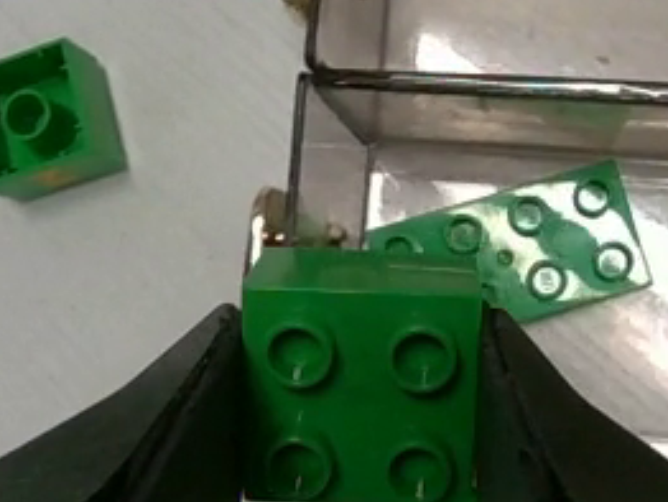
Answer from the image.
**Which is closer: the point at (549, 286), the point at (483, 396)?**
The point at (483, 396), it seems.

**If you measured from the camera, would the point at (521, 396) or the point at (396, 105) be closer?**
The point at (521, 396).

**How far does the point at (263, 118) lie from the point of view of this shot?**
Roughly 26.7cm from the viewpoint.

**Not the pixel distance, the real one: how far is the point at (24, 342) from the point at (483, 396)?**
I get 18.3cm.

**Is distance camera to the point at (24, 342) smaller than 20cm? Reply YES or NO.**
NO.

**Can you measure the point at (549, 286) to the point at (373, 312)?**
Approximately 11.6cm.

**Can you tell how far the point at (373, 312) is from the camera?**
It's about 12.9cm away.

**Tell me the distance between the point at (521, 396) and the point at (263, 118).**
Straight line: 17.3cm.

